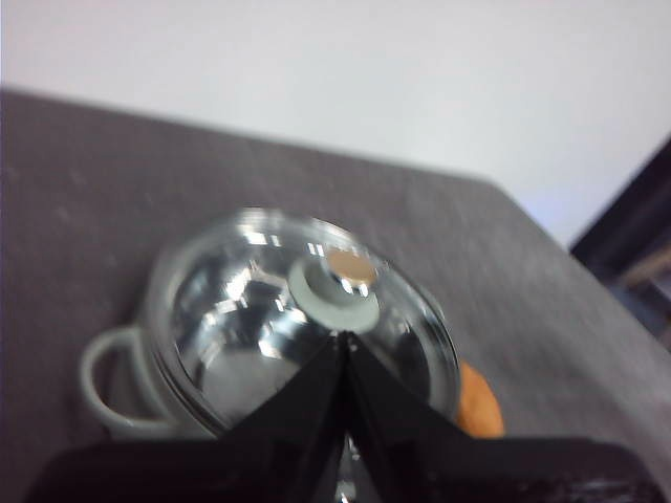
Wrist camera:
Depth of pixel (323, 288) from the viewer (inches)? 12.3 in
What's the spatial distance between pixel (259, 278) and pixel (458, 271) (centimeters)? 43.0 cm
